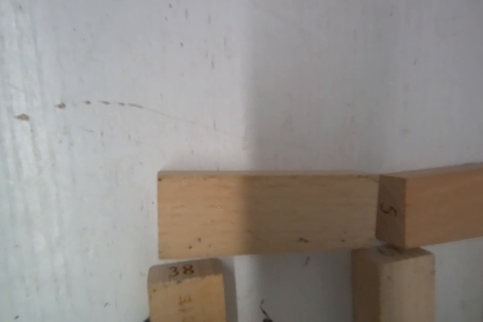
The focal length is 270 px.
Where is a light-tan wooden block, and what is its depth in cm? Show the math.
Pixel: (438, 205)
Edge pixels: (468, 164), (476, 236)
Span in the image = sqrt((476 - 468)**2 + (236 - 164)**2) = 72 px
True span ~ 2.6 cm
Distance from the camera = focal length * true span / span in the image = 270 * 2.6 / 72 = 9.8 cm
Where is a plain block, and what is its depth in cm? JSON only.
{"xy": [393, 276], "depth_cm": 9.7}
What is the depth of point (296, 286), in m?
0.106
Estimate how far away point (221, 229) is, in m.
0.085
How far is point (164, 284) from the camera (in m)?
0.085
